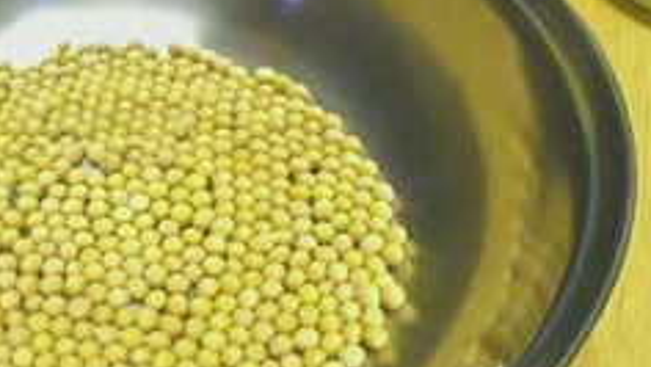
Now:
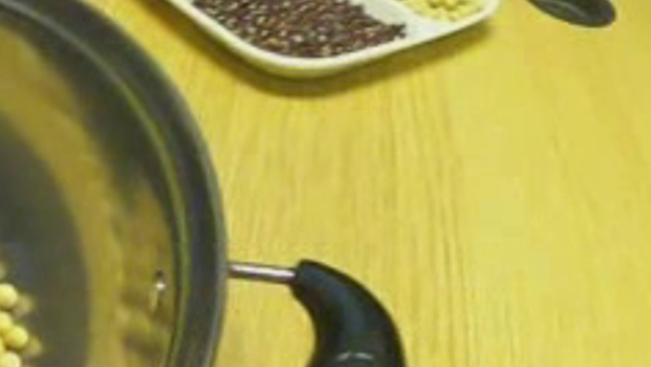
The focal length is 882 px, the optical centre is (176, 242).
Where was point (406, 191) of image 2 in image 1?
out of view
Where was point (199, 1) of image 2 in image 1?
out of view
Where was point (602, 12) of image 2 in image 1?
out of view
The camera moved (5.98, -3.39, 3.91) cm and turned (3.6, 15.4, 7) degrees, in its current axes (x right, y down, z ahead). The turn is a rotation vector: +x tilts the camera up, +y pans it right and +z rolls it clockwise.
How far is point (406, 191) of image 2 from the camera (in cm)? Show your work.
Same point in image 1: out of view, so can't triangulate
Depth ≈ 30.1 cm
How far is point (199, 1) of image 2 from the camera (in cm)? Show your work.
Same point in image 1: out of view, so can't triangulate
Depth ≈ 36.5 cm
